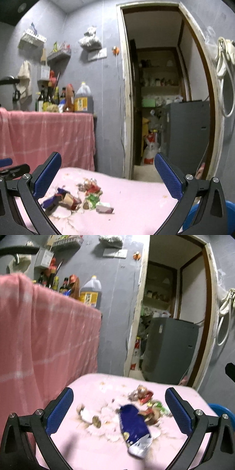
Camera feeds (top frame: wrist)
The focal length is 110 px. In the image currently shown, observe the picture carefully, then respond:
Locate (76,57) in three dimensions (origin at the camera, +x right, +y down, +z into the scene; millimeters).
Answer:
(-365, -563, 877)

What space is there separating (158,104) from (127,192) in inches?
66.97

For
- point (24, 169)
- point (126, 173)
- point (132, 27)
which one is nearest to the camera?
point (24, 169)

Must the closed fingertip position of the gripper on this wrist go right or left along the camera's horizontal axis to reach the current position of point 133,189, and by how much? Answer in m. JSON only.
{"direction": "right", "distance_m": 0.067}

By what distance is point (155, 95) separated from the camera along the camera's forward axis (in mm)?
1923

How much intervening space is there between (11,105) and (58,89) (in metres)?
0.453

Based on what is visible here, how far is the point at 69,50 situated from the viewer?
874 millimetres

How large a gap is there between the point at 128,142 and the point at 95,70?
600mm

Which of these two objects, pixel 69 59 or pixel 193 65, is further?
pixel 193 65

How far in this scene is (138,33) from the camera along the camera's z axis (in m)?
1.449

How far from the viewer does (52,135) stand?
0.407 m

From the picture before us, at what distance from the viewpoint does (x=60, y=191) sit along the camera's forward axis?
0.211 meters

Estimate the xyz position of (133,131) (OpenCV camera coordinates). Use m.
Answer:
(0.116, 0.099, 0.795)

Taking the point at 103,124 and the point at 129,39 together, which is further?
the point at 129,39

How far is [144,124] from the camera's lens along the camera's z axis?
1.630 metres

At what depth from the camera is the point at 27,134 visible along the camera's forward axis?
0.288 meters

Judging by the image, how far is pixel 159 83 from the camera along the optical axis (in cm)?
189.0

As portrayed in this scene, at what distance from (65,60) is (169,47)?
1966mm

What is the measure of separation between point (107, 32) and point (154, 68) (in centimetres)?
135.7

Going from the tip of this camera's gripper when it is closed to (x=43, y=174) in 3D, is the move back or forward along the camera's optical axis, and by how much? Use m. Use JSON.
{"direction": "back", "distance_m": 0.063}

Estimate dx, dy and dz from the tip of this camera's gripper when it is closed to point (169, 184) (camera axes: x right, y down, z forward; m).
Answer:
(0.057, 0.016, -0.053)

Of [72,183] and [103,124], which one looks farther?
[103,124]

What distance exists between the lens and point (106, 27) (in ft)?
2.594

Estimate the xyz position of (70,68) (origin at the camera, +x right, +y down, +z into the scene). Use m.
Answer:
(-0.429, -0.458, 0.899)

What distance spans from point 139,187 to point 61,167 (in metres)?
0.374

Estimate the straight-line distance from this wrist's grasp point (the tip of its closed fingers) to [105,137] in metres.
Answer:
0.680

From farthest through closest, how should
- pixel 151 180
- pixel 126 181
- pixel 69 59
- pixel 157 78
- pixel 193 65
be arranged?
1. pixel 157 78
2. pixel 193 65
3. pixel 151 180
4. pixel 69 59
5. pixel 126 181
